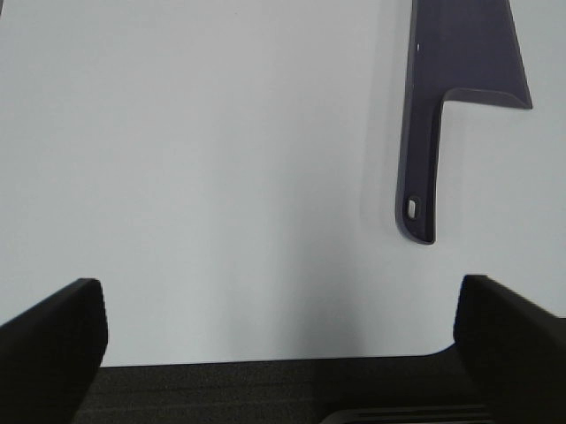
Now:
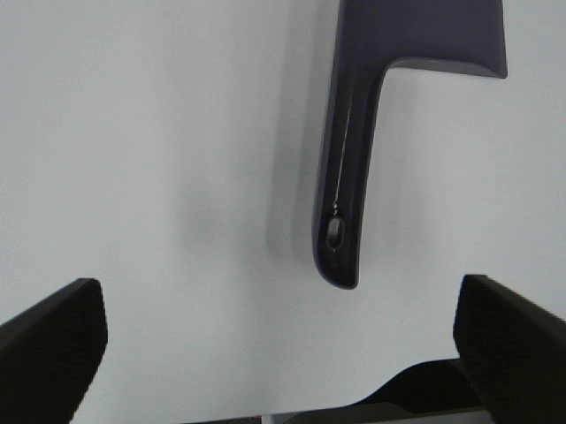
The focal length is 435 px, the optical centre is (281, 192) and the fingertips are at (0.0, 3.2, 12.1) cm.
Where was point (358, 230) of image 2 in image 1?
[432, 207]
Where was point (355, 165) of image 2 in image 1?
[426, 161]
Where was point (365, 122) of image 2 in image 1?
[431, 135]
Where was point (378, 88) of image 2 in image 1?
[440, 111]
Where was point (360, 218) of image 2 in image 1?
[433, 199]
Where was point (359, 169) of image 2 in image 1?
[429, 166]
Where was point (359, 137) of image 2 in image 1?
[427, 144]
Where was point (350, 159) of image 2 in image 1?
[422, 157]
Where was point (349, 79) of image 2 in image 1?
[418, 104]
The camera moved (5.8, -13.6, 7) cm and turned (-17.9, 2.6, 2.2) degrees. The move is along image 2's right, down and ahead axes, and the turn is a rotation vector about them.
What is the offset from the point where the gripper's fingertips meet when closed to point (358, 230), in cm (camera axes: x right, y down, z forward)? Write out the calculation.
Same point in image 1: (432, 207)
Lens distortion: small
Corrected for the turn = (432, 207) rotated by (17.9, -2.6, -2.2) degrees = (414, 63)
Parallax in y = 63 - 230 = -167 px
Pixels from centre = 63 - 192 = -129 px
Depth = (focal length · move down - pixels from centre · move ahead) / parallax = (435 · (-13.6) - (-129) · 7) / (-167) = (-5916 - (-903)) / (-167) = -5013 / (-167) = 30.0 cm
Right of the camera = (x - centre x) · depth / focal length = (358 - 281) · 30.0 / 435 = 5.3 cm
Down from the camera = (y - centre y) · depth / focal length = (230 - 192) · 30.0 / 435 = 2.6 cm
Offset = (right, down, depth) - fingertips = (5.3, 2.6, 30.0) - (0.0, 3.2, 12.1) = (5.3, -0.6, 17.9) cm
Would closing now pinch that exact spot? no
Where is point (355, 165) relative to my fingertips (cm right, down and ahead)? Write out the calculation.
Same point in image 1: (426, 161)
Lens distortion: small
Corrected for the turn = (426, 161) rotated by (17.9, -2.6, -2.2) degrees = (410, 12)
Parallax in y = 12 - 165 = -153 px
Pixels from centre = 12 - 192 = -180 px
Depth = (focal length · move down - pixels from centre · move ahead) / parallax = (435 · (-13.6) - (-180) · 7) / (-153) = (-5916 - (-1260)) / (-153) = -4656 / (-153) = 30.4 cm
Right of the camera = (x - centre x) · depth / focal length = (355 - 281) · 30.4 / 435 = 5.2 cm
Down from the camera = (y - centre y) · depth / focal length = (165 - 192) · 30.4 / 435 = -1.9 cm
Offset = (right, down, depth) - fingertips = (5.2, -1.9, 30.4) - (0.0, 3.2, 12.1) = (5.2, -5.1, 18.3) cm
Would closing now pinch that exact spot? no
